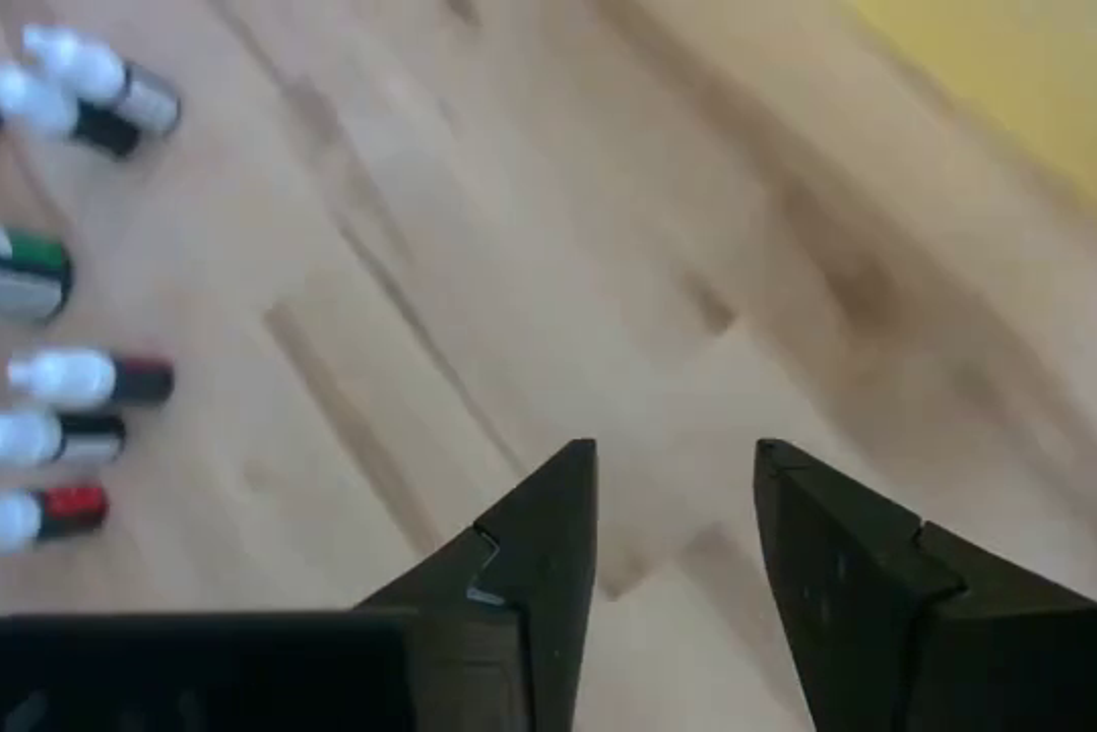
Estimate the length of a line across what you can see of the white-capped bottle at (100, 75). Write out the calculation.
Actual size ~ 2.0 cm
Opposite edges: (86, 101), (115, 52)
Size in the image = sqrt((115 - 86)**2 + (101 - 52)**2) = 57 px
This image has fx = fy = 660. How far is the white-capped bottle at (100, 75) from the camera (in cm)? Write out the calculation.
Depth = focal length * actual size / size in the image = 660 * 2.0 / 57 = 23.2 cm
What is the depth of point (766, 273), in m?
0.209
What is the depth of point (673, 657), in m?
0.202
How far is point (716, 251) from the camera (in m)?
0.213
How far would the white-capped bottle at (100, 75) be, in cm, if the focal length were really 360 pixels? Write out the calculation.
Depth = focal length * actual size / size in the image = 360 * 2.0 / 57 = 12.6 cm
